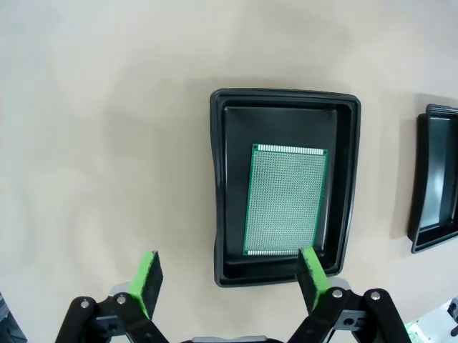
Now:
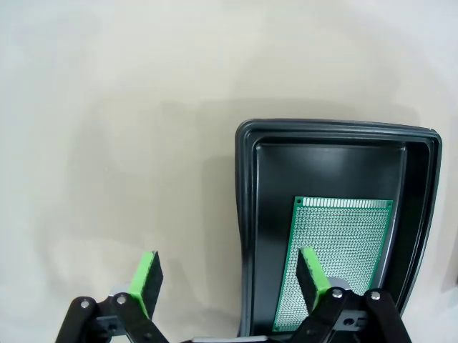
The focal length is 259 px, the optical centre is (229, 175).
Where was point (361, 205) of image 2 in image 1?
[304, 151]
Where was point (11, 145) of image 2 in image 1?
[39, 112]
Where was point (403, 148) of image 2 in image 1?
[334, 110]
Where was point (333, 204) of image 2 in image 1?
[282, 150]
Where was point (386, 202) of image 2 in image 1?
[323, 150]
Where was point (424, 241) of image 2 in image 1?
[353, 182]
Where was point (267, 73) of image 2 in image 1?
[233, 60]
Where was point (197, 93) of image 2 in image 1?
[185, 73]
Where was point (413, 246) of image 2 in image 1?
[346, 186]
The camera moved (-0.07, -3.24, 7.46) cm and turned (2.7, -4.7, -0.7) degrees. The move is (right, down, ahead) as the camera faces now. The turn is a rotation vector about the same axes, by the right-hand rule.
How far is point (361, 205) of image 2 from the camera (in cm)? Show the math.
In image 1: (304, 151)
Lens distortion: too large to triangulate
Depth by eye: about 17.0 cm
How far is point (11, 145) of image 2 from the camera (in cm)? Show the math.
In image 1: (39, 112)
Lens distortion: too large to triangulate
Depth by eye: about 15.6 cm
